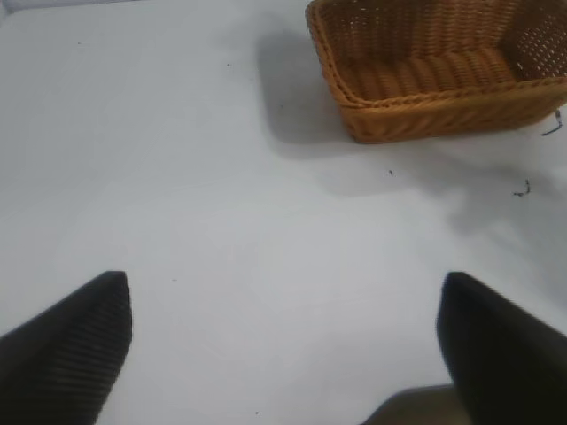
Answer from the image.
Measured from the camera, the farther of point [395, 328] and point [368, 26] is point [368, 26].
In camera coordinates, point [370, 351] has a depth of 0.330 m.
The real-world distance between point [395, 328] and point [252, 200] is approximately 0.163 m.
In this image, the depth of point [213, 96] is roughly 0.494 m.
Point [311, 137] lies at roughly 0.456 m from the camera.
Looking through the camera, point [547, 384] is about 0.078 m away.
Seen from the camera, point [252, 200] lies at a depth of 0.412 m.
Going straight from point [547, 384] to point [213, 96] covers 0.458 m.
